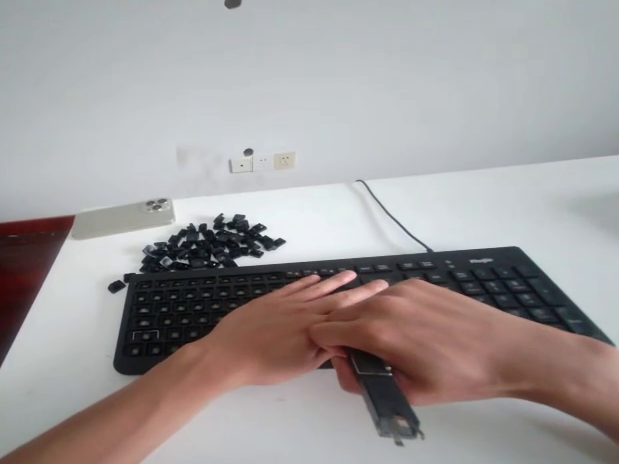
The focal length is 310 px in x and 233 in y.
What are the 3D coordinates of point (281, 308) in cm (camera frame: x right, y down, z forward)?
(-2.5, 9.1, 27.7)

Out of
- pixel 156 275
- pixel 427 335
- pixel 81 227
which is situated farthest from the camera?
pixel 81 227

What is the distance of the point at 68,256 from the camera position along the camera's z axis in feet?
1.178

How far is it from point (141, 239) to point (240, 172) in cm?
96.9

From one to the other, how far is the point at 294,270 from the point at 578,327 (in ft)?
0.785

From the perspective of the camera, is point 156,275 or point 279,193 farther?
point 279,193

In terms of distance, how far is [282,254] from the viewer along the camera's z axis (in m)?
0.396

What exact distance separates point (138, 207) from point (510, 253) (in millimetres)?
475

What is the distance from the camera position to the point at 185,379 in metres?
0.204

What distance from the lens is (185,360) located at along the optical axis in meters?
0.217

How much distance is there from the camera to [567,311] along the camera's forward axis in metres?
0.348

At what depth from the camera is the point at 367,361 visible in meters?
0.216

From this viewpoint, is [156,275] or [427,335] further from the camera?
[156,275]

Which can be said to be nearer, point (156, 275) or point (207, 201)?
point (156, 275)

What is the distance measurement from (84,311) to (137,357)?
4.30 inches

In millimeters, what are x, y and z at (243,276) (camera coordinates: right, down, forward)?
(-72, 65, 341)

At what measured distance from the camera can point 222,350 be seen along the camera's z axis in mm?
226

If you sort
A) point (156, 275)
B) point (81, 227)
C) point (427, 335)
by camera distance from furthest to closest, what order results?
point (81, 227)
point (156, 275)
point (427, 335)

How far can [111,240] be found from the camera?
1.274ft

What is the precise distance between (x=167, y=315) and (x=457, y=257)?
320 mm

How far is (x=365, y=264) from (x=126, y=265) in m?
0.290

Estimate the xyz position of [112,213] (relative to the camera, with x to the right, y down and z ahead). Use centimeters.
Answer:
(-30.3, -4.3, 42.9)

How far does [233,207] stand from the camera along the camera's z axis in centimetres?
46.5
